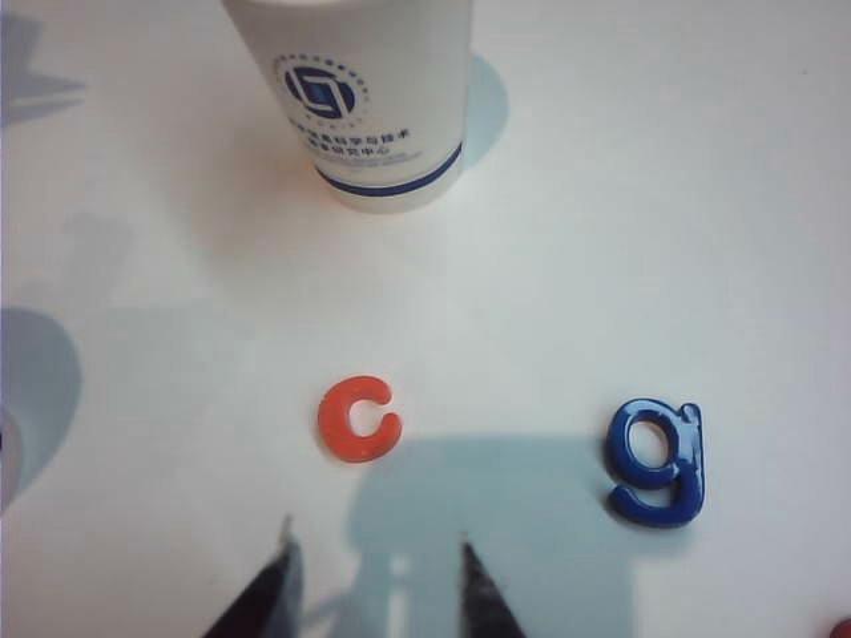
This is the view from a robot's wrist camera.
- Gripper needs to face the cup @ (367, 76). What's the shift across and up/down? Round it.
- 1 cm left, 5 cm up
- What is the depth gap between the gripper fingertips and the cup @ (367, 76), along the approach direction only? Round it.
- around 9 cm
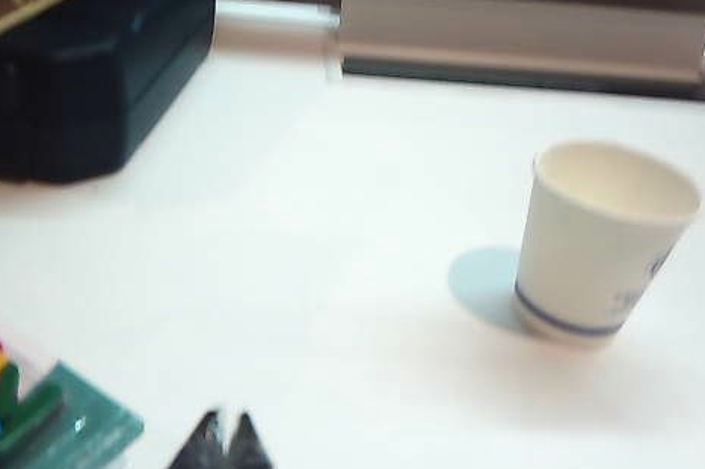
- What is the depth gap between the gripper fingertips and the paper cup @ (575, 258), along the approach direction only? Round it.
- around 19 cm
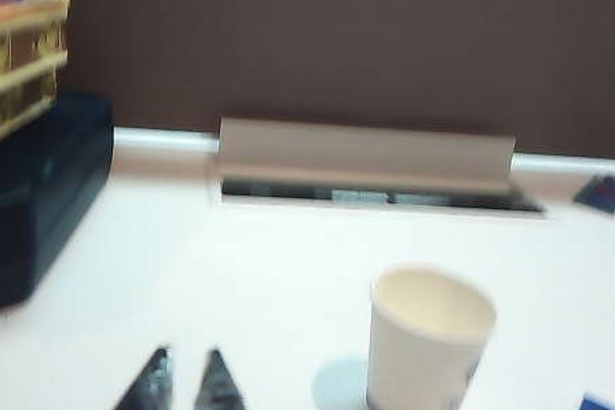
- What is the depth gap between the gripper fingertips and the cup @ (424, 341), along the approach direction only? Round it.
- around 18 cm
